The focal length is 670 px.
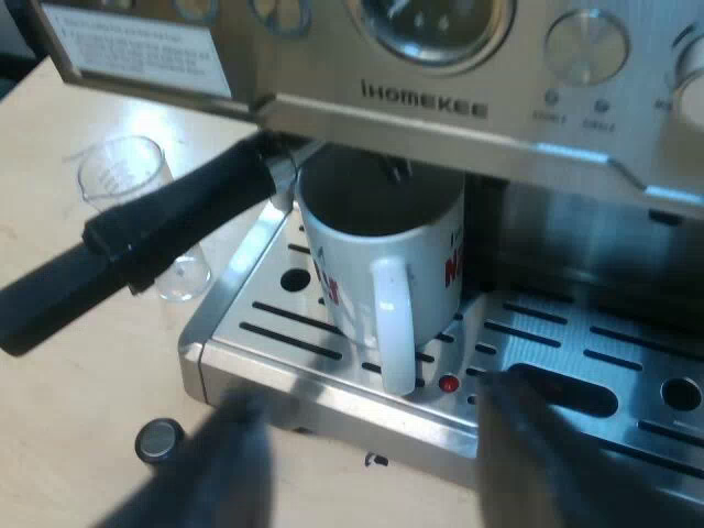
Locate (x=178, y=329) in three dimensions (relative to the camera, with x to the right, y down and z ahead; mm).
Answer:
(-126, 37, 465)

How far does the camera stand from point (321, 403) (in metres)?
0.363

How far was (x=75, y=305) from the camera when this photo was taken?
247 millimetres

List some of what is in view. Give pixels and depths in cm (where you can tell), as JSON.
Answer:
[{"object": "white mug", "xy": [380, 259], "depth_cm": 30.5}, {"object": "measuring glass", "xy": [132, 193]}]

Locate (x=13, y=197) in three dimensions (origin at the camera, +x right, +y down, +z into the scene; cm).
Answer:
(-29.1, -6.6, 56.7)

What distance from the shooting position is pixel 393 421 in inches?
13.86

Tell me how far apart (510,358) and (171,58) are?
0.230 metres

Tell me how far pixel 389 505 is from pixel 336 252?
0.512 feet

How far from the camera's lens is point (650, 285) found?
1.218ft

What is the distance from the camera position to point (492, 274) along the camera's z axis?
39.7 centimetres

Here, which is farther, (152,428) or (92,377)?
(92,377)

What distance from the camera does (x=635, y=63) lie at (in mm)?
163

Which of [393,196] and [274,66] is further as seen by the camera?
[393,196]

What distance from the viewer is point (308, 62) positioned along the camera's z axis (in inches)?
8.00

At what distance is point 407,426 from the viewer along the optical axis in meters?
0.350

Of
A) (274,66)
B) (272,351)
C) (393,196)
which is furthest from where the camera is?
(272,351)

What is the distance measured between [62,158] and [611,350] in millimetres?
478

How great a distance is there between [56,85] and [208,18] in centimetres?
52.9
